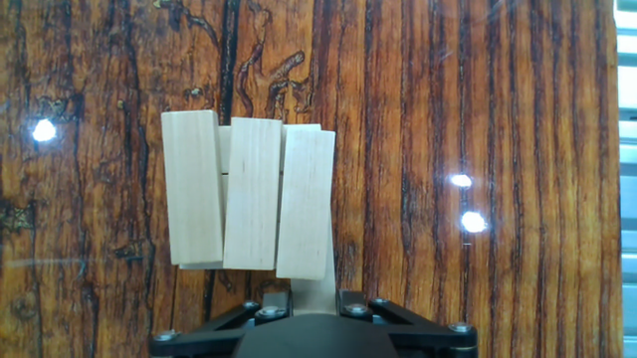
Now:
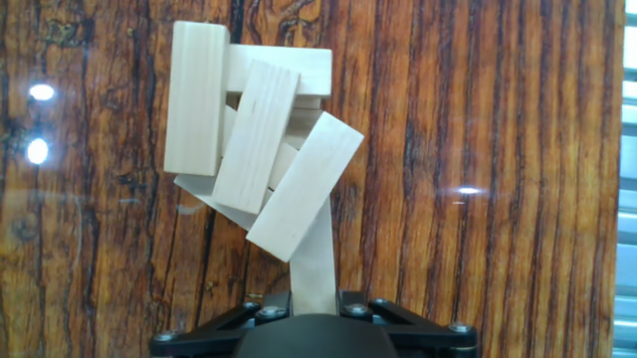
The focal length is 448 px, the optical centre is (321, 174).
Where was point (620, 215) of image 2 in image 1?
[624, 256]
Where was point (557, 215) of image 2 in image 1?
[560, 261]
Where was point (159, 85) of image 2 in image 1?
[152, 155]
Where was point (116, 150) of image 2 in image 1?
[112, 224]
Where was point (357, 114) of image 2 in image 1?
[352, 172]
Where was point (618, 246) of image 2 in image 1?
[624, 287]
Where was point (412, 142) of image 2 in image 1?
[408, 196]
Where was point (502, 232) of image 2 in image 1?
[504, 281]
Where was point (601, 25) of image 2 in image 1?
[592, 67]
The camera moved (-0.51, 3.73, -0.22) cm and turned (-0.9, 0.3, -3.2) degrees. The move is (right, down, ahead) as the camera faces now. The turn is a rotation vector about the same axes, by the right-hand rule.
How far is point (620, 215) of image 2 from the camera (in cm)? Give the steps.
In image 1: (624, 256)
Lens distortion: small
Corrected for the turn = (624, 256) rotated by (0.9, -0.3, 3.2) degrees = (615, 265)
Disparity in y = 265 - 215 = 50 px
Pixels from centre = 265 - 174 = 91 px
Depth = (focal length * move down - pixels from centre * move ahead) / disparity = (448 * 3.73 - 91 * (-0.22)) / 50 = (1671.04 - (-20.02)) / 50 = 1691.06 / 50 = 33.8 cm
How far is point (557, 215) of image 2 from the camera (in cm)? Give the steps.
In image 1: (560, 261)
Lens distortion: small
Corrected for the turn = (560, 261) rotated by (0.9, -0.3, 3.2) degrees = (551, 267)
Disparity in y = 267 - 215 = 52 px
Pixels from centre = 267 - 174 = 93 px
Depth = (focal length * move down - pixels from centre * move ahead) / disparity = (448 * 3.73 - 93 * (-0.22)) / 52 = (1671.04 - (-20.46)) / 52 = 1691.5 / 52 = 32.5 cm
